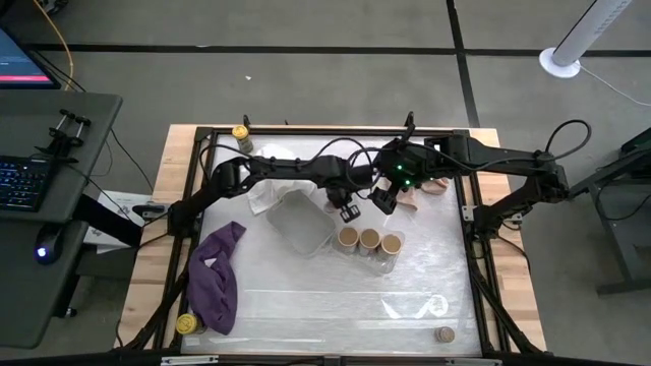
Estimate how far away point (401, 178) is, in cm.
71.6
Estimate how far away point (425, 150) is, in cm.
63.2
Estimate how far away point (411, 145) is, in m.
0.61
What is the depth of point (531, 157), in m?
0.62
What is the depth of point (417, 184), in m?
0.71
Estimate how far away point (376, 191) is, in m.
0.72
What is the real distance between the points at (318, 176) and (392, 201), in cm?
18.7
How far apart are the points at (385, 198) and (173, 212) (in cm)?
60.0
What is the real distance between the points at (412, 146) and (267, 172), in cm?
33.0
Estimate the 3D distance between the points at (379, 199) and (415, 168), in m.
0.11
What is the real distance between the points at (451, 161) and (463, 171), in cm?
3.1
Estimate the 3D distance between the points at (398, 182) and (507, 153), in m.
0.22
